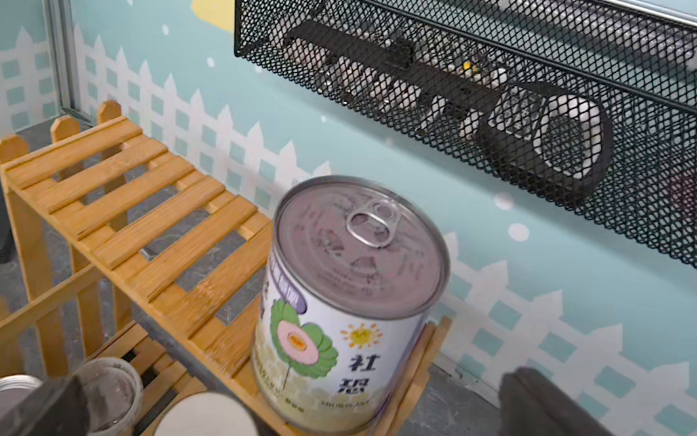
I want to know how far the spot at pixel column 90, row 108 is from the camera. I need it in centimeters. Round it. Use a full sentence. Relative to the camera, the spot at pixel column 90, row 108 sits at a depth of 81 centimeters.
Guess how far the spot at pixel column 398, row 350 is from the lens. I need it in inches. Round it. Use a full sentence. The spot at pixel column 398, row 350 sits 7 inches from the camera.
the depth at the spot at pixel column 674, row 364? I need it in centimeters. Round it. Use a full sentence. In this image, the depth of the spot at pixel column 674, row 364 is roughly 53 centimeters.
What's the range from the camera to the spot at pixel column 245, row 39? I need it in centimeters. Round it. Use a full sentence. The spot at pixel column 245, row 39 sits 36 centimeters from the camera.
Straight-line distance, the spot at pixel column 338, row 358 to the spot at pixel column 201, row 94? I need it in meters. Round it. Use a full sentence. The spot at pixel column 338, row 358 and the spot at pixel column 201, row 94 sit about 0.58 meters from each other.
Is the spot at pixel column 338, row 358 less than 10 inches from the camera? yes
